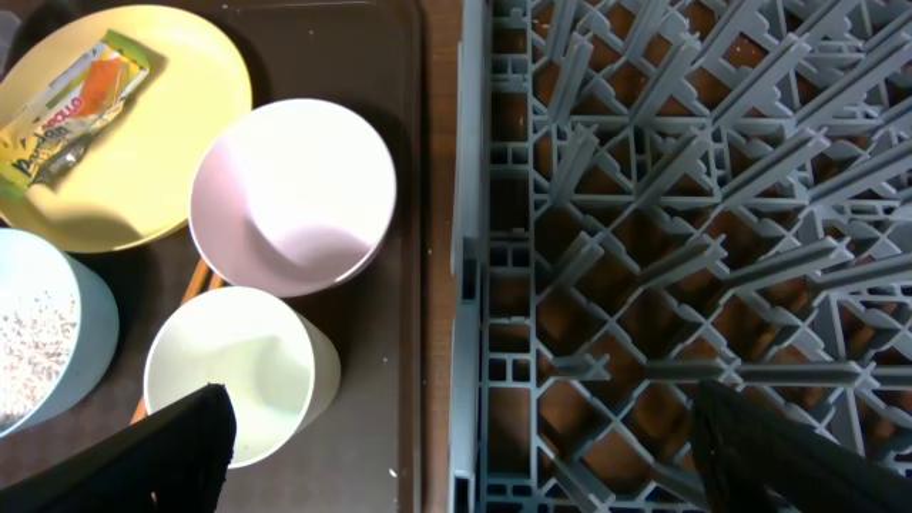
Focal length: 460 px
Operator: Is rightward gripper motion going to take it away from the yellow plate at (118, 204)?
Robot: yes
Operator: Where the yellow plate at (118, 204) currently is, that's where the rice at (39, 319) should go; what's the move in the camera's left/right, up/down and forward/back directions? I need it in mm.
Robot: 28 to the right, 73 up and 28 forward
